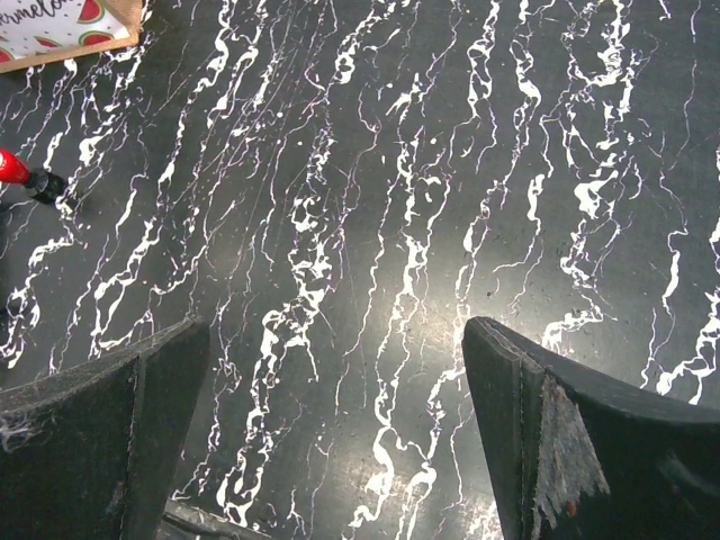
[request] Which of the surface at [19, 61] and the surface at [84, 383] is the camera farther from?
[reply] The surface at [19, 61] is farther.
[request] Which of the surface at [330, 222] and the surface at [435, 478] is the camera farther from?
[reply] The surface at [330, 222] is farther.
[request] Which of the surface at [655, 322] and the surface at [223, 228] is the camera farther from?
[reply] The surface at [223, 228] is farther.
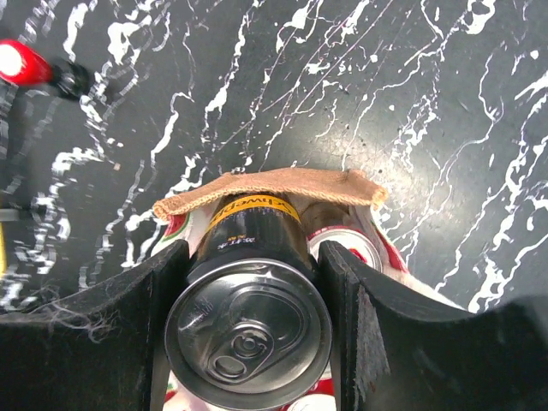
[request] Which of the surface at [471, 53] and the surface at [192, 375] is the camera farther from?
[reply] The surface at [471, 53] is farther.
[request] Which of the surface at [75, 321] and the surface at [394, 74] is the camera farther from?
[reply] The surface at [394, 74] is farther.
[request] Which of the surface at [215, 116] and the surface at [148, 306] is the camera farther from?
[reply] The surface at [215, 116] is farther.
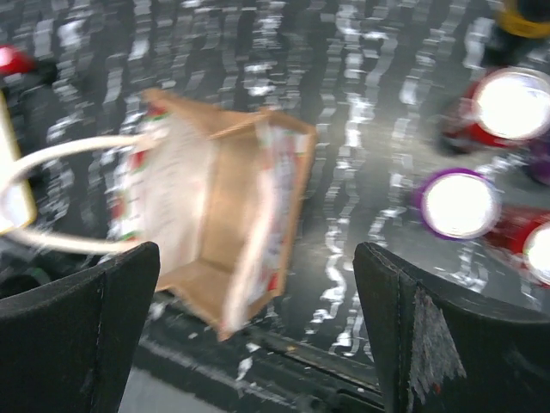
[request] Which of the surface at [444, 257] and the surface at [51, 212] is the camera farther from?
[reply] The surface at [51, 212] is farther.
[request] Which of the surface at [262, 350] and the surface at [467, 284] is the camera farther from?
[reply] The surface at [262, 350] is farther.
